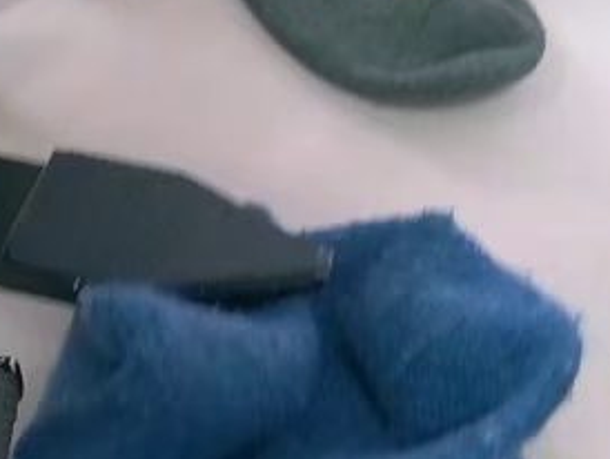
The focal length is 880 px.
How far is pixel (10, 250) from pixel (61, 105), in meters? 0.071 m
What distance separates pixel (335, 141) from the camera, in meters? 0.221 m
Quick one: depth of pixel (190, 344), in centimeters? 12.1 cm
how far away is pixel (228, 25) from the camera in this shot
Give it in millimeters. 242 mm
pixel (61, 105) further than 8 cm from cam yes
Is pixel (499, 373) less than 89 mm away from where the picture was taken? no
